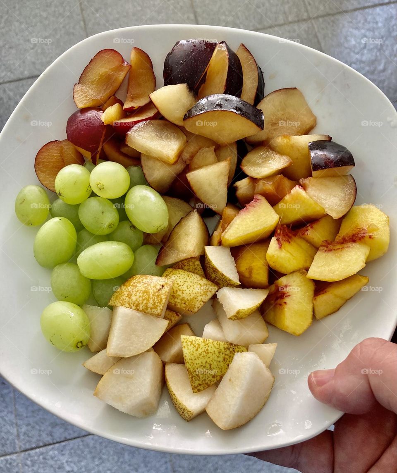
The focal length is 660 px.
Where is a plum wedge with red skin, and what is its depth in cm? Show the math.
Pixel: (223, 118)
Endpoints: (184, 117), (263, 120)
Span in pixels = √((263 - 184)² + (120 - 117)²) = 79 px
Physical span ≈ 3.8 cm
Depth = focal length × physical span / span in pixels = 660 × 3.8 / 79 = 31.7 cm
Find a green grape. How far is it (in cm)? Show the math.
Pixel: (105, 260)
Endpoints: (78, 265), (133, 254)
Span in pixels = √((133 - 78)² + (265 - 254)²) = 56 px
Physical span ≈ 2.7 cm
Depth = focal length × physical span / span in pixels = 660 × 2.7 / 56 = 31.8 cm
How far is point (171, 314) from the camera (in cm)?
32.9
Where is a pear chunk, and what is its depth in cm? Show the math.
Pixel: (240, 392)
Endpoints: (219, 427), (260, 360)
Span in pixels = √((260 - 219)² + (427 - 360)²) = 79 px
Physical span ≈ 3.7 cm
Depth = focal length × physical span / span in pixels = 660 × 3.7 / 79 = 30.9 cm
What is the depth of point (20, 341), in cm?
33.1
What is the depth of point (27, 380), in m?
0.33
